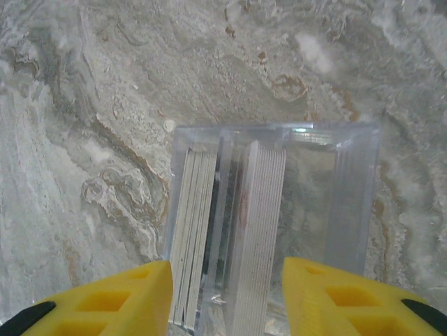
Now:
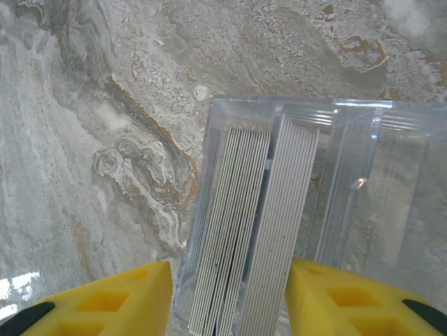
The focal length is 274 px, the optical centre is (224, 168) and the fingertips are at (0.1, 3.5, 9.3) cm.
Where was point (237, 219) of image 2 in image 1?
[195, 220]
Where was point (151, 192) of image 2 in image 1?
[132, 213]
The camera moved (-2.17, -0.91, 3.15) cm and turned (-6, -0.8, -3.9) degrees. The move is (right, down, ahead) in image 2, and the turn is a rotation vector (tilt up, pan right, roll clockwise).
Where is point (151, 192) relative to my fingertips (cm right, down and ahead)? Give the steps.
In image 1: (132, 213)
Lens distortion: small
Corrected for the turn = (132, 213) rotated by (6, 0.8, 3.9) degrees = (135, 178)
Disparity in x = 135 - 151 = -16 px
Pixels from centre = 135 - 224 = -89 px
Depth = (focal length * move right - pixels from centre * move ahead) / disparity = (274 * (-2.17) - (-89) * 3.15) / (-16) = (-594.58 - (-280.35)) / (-16) = -314.23 / (-16) = 19.6 cm
Right of the camera = (x - centre x) * depth / focal length = (151 - 224) * 19.6 / 274 = -5.2 cm
Down from the camera = (y - centre y) * depth / focal length = (192 - 168) * 19.6 / 274 = 1.7 cm
Offset = (right, down, depth) - fingertips = (-5.2, 1.7, 19.6) - (0.1, 3.5, 9.3) = (-5.3, -1.8, 10.3) cm
Between the fingers? no
